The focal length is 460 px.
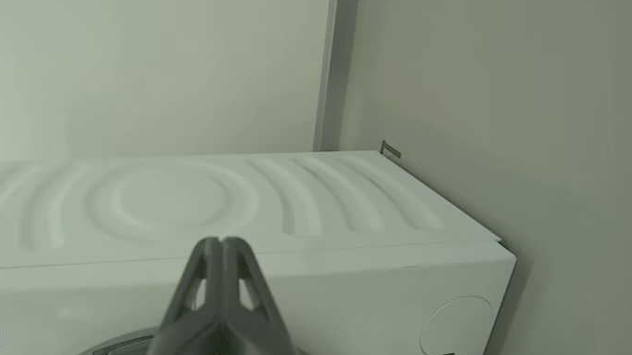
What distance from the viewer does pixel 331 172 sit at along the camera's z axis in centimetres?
85.1

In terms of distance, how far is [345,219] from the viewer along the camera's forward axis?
689mm

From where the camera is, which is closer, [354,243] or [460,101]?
[354,243]

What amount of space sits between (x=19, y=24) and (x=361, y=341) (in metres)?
0.923

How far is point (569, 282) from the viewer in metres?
0.589

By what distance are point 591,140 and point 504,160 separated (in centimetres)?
12.7

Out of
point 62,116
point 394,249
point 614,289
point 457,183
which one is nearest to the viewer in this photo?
point 614,289

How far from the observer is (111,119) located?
3.326 ft

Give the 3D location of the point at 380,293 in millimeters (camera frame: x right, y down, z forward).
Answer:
(80, 144, 587)

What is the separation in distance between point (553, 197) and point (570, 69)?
0.149m

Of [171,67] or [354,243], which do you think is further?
[171,67]

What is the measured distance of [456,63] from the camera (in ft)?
2.664

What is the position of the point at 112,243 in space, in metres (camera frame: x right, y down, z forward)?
(-0.265, 0.083, 0.557)

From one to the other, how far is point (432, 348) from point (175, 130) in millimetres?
742

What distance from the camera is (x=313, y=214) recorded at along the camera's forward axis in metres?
0.695

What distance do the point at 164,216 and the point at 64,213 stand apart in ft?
0.482

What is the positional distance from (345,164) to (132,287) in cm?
51.8

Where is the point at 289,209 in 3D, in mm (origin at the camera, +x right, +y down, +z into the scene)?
(-41, 47, 705)

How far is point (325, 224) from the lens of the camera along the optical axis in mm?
669

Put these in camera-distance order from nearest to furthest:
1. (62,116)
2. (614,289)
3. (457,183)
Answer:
1. (614,289)
2. (457,183)
3. (62,116)

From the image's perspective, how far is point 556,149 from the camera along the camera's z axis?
627mm

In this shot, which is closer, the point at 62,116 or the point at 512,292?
the point at 512,292

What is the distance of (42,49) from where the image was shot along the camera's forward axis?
0.928m
